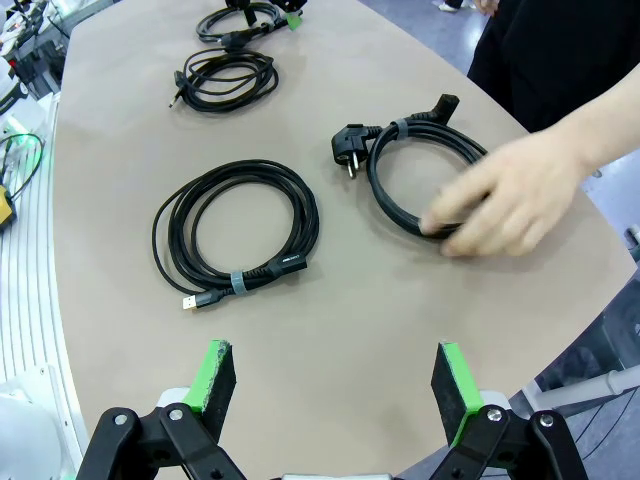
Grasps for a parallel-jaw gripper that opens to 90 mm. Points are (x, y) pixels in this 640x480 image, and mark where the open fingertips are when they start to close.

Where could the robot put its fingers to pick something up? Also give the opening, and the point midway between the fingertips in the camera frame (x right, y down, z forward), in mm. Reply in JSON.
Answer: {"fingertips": [[152, 273], [199, 246]], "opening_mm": 56, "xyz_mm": [-145, 12, 340]}

